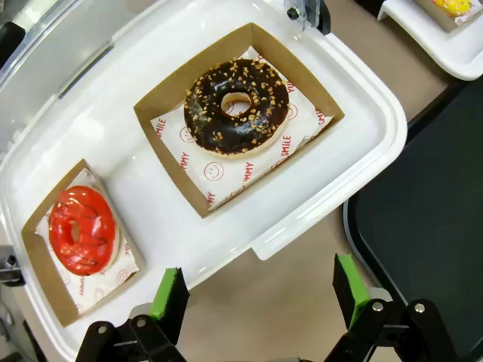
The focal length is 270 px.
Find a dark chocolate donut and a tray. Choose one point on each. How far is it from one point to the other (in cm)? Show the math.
Dark chocolate donut: pixel (227, 135), depth ≈ 21.3 cm
Tray: pixel (89, 124), depth ≈ 28.1 cm
Difference across the image ≈ 17.7 cm
Depth difference = 28.1 - 21.3 = 6.8 cm
Total distance = √(difference across the image² + depth difference²) = √(17.7² + 6.8²) = 19.0 cm
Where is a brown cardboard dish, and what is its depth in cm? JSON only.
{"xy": [167, 96], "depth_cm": 24.6}
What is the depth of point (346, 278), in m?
0.117
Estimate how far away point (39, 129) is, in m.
0.284
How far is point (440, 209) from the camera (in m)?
0.221
